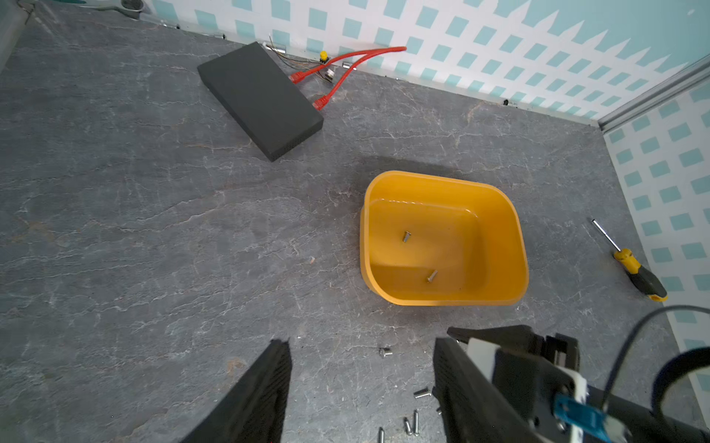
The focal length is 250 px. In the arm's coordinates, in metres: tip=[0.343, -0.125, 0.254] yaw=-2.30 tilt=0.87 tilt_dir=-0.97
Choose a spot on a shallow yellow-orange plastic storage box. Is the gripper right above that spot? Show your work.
Shallow yellow-orange plastic storage box: at (457, 217)
Spot straight below the gripper: (305, 327)
Offset right in the image: about 0.240 m
Offset up in the image: about 0.159 m
Image right, in the arm's axes = (cos(yaw), sin(yaw)) = (cos(-2.30), sin(-2.30)) = (-0.666, -0.746)
Image up, in the arm's axes = (-sin(yaw), cos(yaw)) = (0.746, -0.666)
Move = offset right * image right + offset up * image up = 0.240 * (-0.666, -0.746) + 0.159 * (0.746, -0.666) = (-0.041, -0.285) m
Target = tip + move = (0.343, -0.125) + (-0.041, -0.285) = (0.302, -0.410) m
Length of the move = sqrt((-0.041)^2 + (-0.285)^2) = 0.288 m
Lined up (within 0.02 m)? 0.288 >= 0.02, so no
